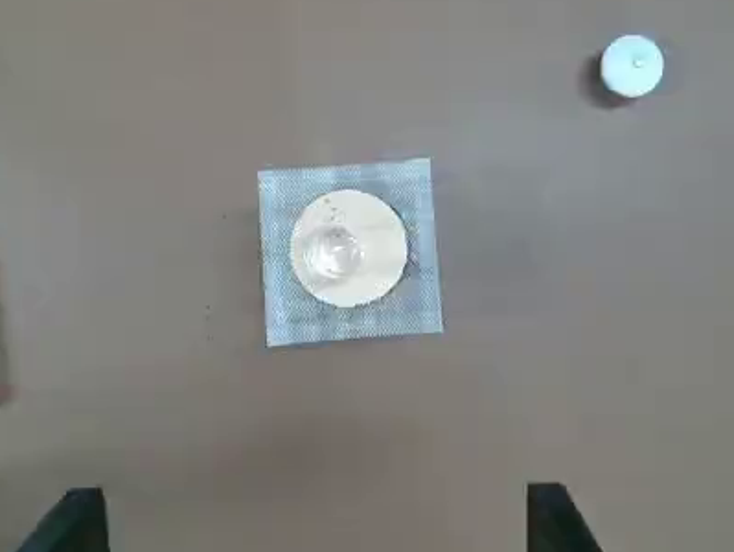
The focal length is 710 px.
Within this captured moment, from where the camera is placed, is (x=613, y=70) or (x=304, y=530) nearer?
(x=613, y=70)

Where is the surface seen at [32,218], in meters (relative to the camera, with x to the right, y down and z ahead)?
(-0.306, -0.053, 0.645)

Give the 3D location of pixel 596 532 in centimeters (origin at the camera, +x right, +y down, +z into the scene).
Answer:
(20.2, 22.5, 63.7)

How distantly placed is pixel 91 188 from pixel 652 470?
560mm

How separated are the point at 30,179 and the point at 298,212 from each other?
29.3 centimetres

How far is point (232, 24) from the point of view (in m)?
0.63

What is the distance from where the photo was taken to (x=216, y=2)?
0.63 metres

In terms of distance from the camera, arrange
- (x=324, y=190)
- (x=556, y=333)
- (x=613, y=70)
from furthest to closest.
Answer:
(x=556, y=333) > (x=613, y=70) > (x=324, y=190)

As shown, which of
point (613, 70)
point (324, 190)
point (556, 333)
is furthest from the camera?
point (556, 333)

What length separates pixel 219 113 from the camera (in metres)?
0.64

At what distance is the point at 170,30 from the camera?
0.63m

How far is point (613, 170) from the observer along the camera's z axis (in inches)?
24.53

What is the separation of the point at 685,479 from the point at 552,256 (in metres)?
0.23

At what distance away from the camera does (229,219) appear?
0.64m

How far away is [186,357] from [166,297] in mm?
58

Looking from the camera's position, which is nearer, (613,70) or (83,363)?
(613,70)

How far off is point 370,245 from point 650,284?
27.5 cm

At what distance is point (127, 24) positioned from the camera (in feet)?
2.08

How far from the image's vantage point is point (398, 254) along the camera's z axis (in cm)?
50.8

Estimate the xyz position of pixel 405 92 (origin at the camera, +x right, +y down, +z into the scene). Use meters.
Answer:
(0.034, -0.163, 0.628)

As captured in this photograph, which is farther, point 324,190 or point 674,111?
point 674,111

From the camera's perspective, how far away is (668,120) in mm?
619

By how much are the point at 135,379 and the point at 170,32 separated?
1.040 feet
